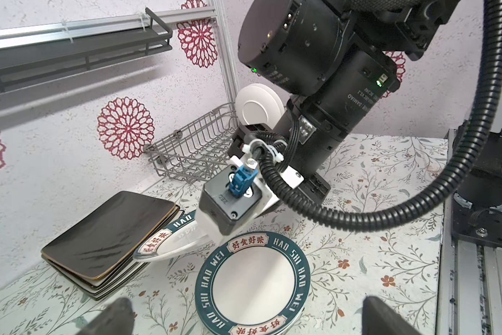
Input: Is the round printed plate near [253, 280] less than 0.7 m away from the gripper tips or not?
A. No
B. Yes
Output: B
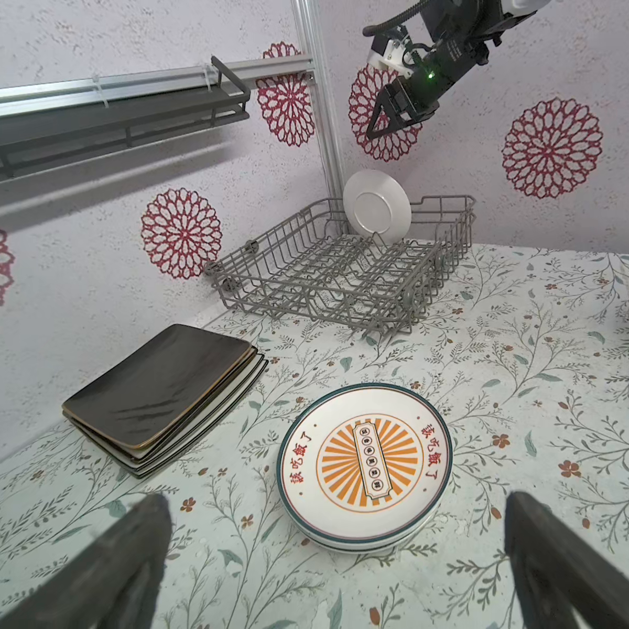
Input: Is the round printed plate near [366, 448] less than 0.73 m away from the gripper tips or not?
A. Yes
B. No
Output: A
